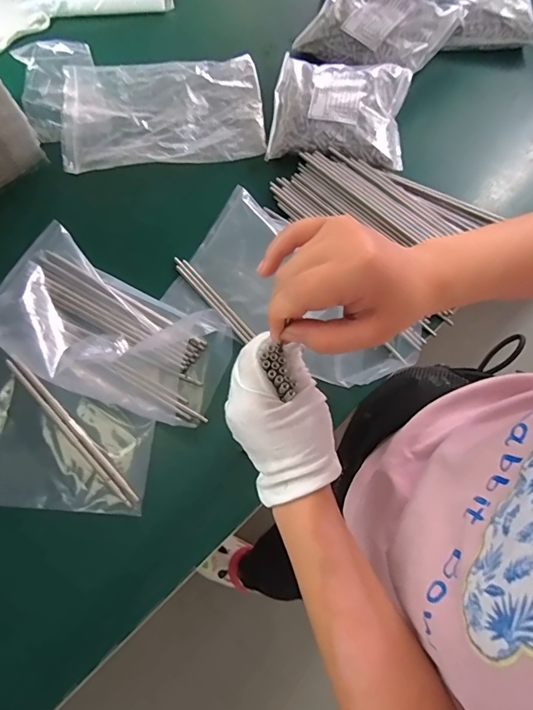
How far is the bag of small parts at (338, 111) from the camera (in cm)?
65.6
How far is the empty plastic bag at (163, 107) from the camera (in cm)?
67.6
